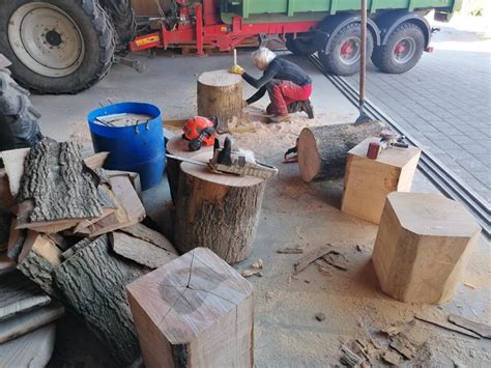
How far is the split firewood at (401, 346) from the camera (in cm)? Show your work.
Endpoints: (390, 337), (414, 355)
Real size: about 16.3 cm
Size in pixels = sqrt((414 - 390)^2 + (355 - 337)^2) = 30 px
Focal length: about 370 px
Distance from the camera = focal length * real size / size in pixels = 370 * 16.3 / 30 = 201.0 cm
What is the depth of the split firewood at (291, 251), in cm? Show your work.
Endpoints: (276, 250), (303, 250)
Real size: about 19.3 cm
Size in pixels = 303 - 276 = 27 px
Distance from the camera = focal length * real size / size in pixels = 370 * 19.3 / 27 = 264.5 cm
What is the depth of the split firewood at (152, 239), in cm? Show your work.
Endpoints: (120, 229), (177, 254)
Real size: about 40.7 cm
Size in pixels = sqrt((177 - 120)^2 + (254 - 229)^2) = 62 px
Distance from the camera = focal length * real size / size in pixels = 370 * 40.7 / 62 = 242.9 cm
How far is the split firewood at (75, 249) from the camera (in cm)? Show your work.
Endpoints: (62, 258), (93, 237)
Real size: about 20.8 cm
Size in pixels = sqrt((93 - 62)^2 + (258 - 237)^2) = 37 px
Distance from the camera = focal length * real size / size in pixels = 370 * 20.8 / 37 = 208.0 cm
